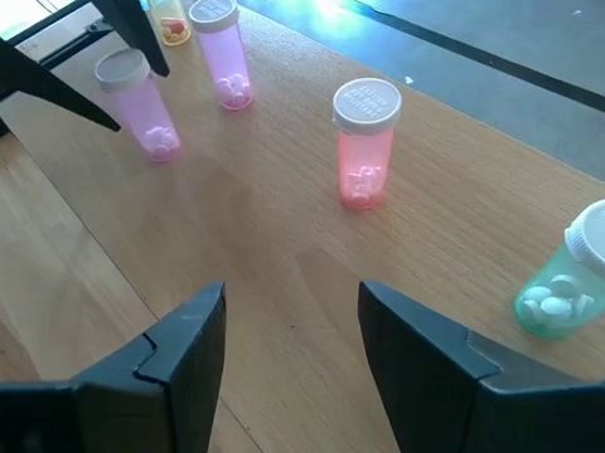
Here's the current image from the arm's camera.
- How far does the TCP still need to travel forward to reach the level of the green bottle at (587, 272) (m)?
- 0.013 m
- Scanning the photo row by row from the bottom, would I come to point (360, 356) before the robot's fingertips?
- yes
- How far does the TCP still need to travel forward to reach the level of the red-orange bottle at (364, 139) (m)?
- 0.070 m
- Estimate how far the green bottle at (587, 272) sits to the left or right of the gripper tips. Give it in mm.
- 87 mm to the right
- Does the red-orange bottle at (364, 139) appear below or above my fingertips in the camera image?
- above
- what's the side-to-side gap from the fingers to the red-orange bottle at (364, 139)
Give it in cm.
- 3.1 cm to the right
